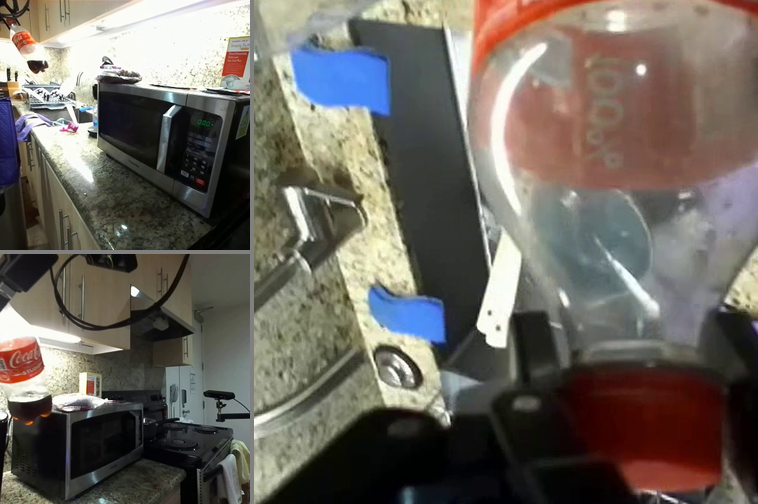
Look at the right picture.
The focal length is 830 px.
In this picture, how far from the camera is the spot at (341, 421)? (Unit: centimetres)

117.3

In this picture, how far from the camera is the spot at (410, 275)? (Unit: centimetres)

103.5

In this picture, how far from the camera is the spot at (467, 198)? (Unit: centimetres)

98.9

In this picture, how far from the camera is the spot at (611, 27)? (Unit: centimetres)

13.9

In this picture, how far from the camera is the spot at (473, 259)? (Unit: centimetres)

104.7

